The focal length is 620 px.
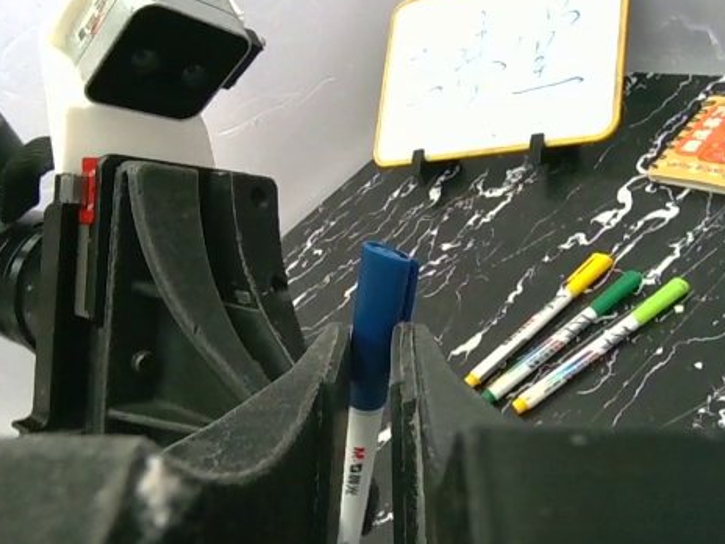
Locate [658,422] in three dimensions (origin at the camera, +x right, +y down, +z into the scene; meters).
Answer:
(0.172, 0.088, 0.345)

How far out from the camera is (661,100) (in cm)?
56.8

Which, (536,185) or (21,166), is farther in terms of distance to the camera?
(536,185)

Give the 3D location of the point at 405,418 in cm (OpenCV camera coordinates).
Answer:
(0.6, 2.1, 8.7)

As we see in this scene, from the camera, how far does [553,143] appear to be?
1.844 ft

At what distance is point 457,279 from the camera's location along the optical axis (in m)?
0.542

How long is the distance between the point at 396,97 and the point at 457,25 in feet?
0.350

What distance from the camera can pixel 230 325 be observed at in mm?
187

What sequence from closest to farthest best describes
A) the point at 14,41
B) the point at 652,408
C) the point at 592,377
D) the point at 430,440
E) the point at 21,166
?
the point at 430,440 → the point at 21,166 → the point at 652,408 → the point at 592,377 → the point at 14,41

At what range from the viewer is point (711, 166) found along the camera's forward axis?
1.485ft

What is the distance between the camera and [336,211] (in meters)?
0.763

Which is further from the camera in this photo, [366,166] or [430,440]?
[366,166]

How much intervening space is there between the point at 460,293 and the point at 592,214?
13.0cm

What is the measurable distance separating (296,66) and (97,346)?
639mm

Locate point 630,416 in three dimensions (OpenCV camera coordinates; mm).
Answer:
(161, 87, 359)

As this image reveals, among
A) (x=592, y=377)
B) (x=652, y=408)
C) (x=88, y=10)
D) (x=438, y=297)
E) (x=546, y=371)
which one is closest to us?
(x=88, y=10)

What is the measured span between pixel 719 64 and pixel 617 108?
0.128 metres

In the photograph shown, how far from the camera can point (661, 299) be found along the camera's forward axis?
15.52 inches

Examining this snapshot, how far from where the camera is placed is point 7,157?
23.1 centimetres

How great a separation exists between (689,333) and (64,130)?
360 millimetres

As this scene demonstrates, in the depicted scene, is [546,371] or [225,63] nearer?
[225,63]

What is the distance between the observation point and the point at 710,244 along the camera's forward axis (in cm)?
41.5

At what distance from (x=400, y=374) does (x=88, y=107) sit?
5.73 inches
